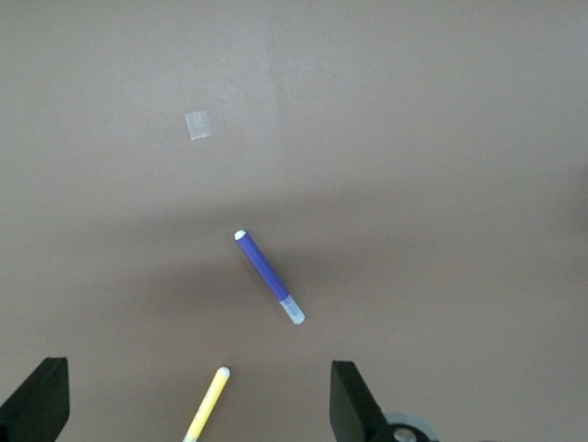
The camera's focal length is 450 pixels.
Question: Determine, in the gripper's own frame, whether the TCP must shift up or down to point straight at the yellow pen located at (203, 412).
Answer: Down.

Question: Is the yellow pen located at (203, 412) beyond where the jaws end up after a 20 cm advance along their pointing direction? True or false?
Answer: True.

